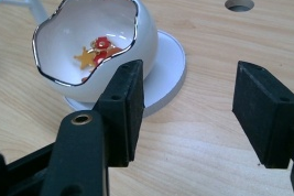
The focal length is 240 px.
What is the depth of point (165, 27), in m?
0.394
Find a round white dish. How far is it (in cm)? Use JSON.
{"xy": [171, 68], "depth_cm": 30.4}
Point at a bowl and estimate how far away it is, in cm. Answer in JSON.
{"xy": [143, 41], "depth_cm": 23.2}
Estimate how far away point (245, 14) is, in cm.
39.1
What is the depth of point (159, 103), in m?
0.272
